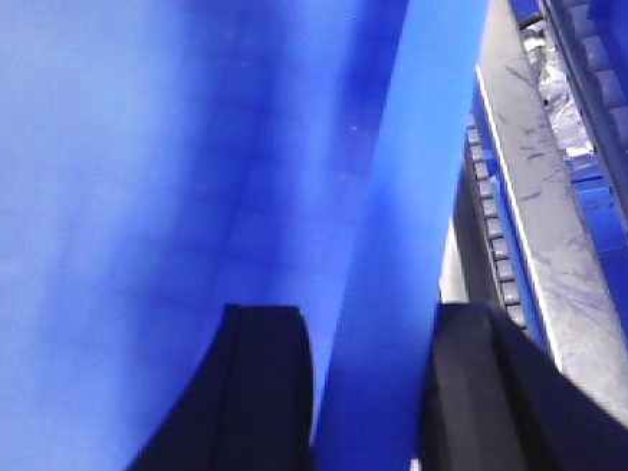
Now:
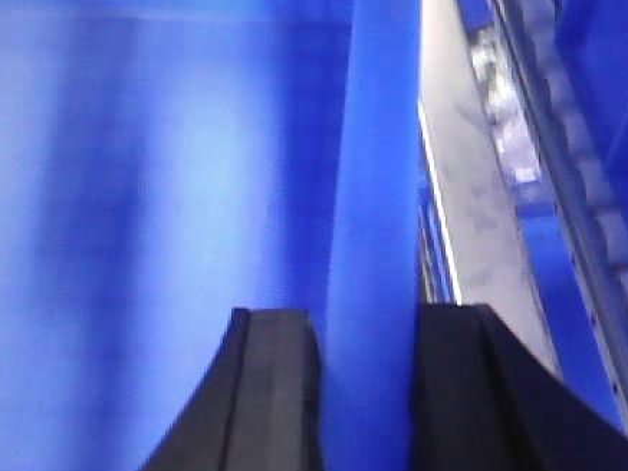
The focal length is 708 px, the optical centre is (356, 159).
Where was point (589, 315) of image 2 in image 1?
[623, 224]
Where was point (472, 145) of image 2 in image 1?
[521, 96]
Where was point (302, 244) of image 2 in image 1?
hidden
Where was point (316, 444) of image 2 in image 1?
on the gripper
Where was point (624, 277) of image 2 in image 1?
out of view
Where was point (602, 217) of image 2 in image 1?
out of view
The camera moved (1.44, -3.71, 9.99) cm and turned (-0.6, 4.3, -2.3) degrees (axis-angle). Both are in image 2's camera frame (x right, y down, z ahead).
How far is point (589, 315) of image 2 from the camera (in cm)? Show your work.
Match in image 1: (623, 224)
Lens distortion: small
Without the rotation = (623, 224) rotated by (0.6, -4.3, 2.3) degrees = (561, 224)
Shift in y = 224 − 315 = -91 px
Pixels from centre = 224 − 159 = 65 px
Depth = (focal length × move down − pixels from centre × move ahead) / shift = (708 × (-3.71) − 65 × 9.99) / (-91) = (-2626.68 − 649.35) / (-91) = -3276.03 / (-91) = 36.0 cm
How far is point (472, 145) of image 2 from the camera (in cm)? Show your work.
Match in image 1: (521, 96)
Lens distortion: small
Without the rotation = (521, 96) rotated by (0.6, -4.3, 2.3) degrees = (468, 95)
Shift in y = 95 − 145 = -50 px
Pixels from centre = 95 − 159 = -64 px
Depth = (focal length × move down − pixels from centre × move ahead) / shift = (708 × (-3.71) − (-64) × 9.99) / (-50) = (-2626.68 − (-639.36)) / (-50) = -1987.32 / (-50) = 39.7 cm
